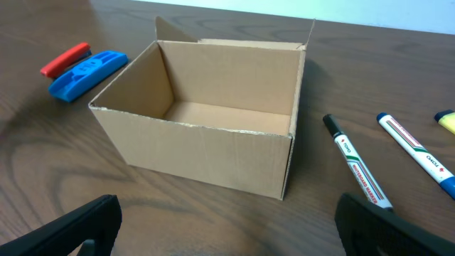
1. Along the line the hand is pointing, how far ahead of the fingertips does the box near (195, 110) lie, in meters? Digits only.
0.249
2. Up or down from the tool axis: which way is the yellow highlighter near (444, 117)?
down
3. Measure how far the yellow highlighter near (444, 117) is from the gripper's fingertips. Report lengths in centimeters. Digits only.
33.1
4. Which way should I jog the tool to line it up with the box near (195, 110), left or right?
left
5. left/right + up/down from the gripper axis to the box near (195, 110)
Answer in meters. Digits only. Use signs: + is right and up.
(-0.046, -0.049)
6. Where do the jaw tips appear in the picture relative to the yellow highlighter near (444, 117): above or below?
below
